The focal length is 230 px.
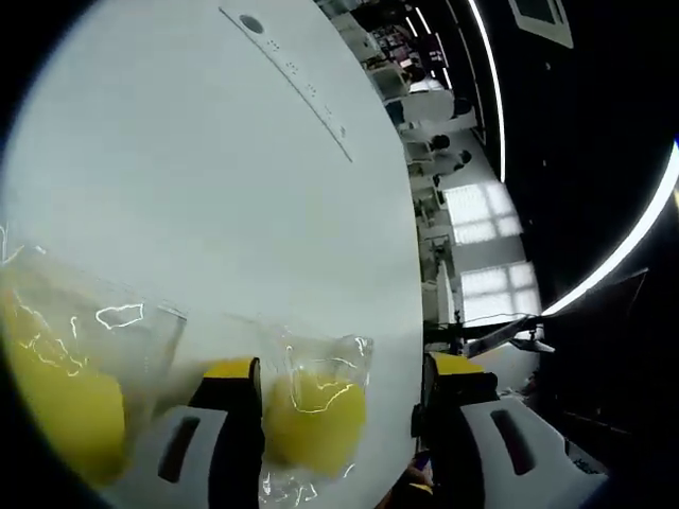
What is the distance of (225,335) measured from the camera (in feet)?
0.355

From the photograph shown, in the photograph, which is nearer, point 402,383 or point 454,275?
point 402,383

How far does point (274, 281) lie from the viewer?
0.152 metres

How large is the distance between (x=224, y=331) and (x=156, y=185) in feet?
0.292

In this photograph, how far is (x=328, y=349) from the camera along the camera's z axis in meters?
0.191

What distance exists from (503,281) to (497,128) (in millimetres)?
3713

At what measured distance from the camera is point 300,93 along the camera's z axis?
222 mm

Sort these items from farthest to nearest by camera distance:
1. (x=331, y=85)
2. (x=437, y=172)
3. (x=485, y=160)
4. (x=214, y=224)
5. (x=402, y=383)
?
(x=485, y=160)
(x=437, y=172)
(x=402, y=383)
(x=331, y=85)
(x=214, y=224)

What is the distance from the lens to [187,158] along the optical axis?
9.9cm

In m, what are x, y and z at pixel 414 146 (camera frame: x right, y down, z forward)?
(0.907, -1.393, 2.566)

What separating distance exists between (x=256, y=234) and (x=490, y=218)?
5451 millimetres

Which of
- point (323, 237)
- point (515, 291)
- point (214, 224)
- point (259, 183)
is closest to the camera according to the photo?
point (214, 224)

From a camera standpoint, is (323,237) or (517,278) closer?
(323,237)

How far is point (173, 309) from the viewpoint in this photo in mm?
84

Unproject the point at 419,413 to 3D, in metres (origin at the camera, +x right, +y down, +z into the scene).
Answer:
(0.181, 0.380, 0.418)

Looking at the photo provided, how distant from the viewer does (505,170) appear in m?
4.106

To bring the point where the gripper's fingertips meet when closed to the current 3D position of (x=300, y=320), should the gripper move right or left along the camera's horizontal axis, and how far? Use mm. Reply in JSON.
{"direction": "left", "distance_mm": 31}

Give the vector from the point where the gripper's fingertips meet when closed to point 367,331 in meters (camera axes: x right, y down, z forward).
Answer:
(0.032, 0.045, 0.145)

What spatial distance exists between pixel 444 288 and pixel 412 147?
6.050 feet

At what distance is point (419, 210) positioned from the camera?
14.088 ft

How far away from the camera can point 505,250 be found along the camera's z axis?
3.968 m

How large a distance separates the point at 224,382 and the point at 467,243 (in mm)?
5131

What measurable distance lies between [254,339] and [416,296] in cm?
50.4

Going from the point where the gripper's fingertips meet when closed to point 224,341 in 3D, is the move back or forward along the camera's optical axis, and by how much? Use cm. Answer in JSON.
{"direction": "back", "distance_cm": 1.8}

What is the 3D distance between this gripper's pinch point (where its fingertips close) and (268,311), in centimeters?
5.2

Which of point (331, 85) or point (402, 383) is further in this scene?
point (402, 383)

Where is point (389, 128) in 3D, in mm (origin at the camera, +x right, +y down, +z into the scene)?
(169, -463, 722)
